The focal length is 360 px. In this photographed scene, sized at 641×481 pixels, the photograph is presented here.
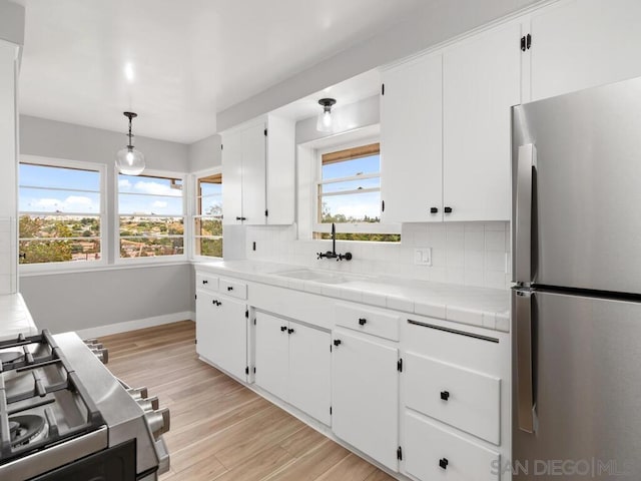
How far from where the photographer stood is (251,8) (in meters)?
2.03

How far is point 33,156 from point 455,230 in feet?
14.3

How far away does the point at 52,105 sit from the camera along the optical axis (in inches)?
139

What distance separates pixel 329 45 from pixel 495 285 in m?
1.85

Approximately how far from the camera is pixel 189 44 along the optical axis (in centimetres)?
240

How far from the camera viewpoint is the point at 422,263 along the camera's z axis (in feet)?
7.86

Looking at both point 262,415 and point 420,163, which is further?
point 262,415

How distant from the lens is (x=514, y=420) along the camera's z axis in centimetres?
128

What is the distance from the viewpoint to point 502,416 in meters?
1.46

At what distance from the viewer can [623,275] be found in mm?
1052

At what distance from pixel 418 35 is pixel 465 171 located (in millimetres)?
846

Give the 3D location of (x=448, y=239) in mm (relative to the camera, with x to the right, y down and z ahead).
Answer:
(806, -3, 2271)

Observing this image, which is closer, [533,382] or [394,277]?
[533,382]

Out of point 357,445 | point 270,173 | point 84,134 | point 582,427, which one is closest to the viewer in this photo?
point 582,427

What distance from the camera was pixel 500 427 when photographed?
4.82 feet

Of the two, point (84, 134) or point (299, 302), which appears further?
point (84, 134)

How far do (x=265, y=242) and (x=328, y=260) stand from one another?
0.91 m

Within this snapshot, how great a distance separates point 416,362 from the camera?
1.74 metres

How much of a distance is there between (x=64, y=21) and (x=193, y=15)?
0.79 m

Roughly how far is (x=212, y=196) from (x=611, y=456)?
15.2 ft

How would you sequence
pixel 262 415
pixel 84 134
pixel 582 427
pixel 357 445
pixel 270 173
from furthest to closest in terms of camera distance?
pixel 84 134, pixel 270 173, pixel 262 415, pixel 357 445, pixel 582 427

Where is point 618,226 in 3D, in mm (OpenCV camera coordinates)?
(875, -40, 1056)

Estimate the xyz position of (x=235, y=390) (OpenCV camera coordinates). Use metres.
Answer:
(-0.69, 1.21, 2.92)
